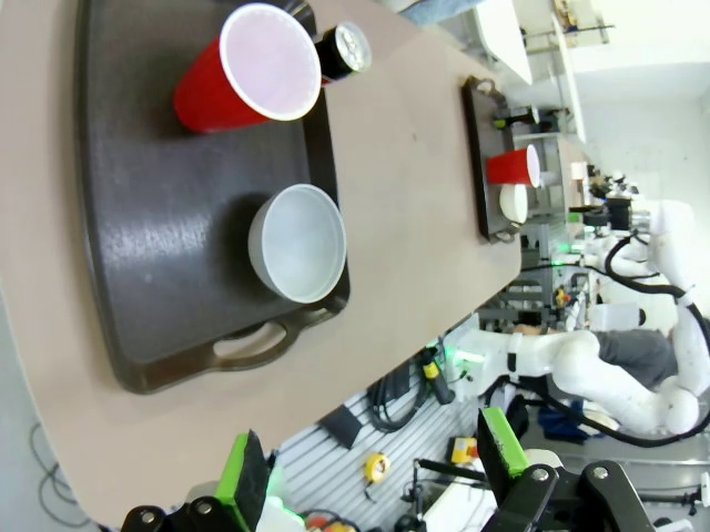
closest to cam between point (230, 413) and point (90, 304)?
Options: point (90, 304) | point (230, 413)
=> point (90, 304)
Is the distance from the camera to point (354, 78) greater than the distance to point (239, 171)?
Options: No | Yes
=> Yes
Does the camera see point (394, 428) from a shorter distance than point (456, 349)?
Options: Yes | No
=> Yes
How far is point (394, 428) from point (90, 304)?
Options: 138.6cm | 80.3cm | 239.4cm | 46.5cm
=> 80.3cm
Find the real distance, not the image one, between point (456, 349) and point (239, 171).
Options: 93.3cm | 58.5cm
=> 93.3cm
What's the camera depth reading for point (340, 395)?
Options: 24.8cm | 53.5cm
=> 53.5cm
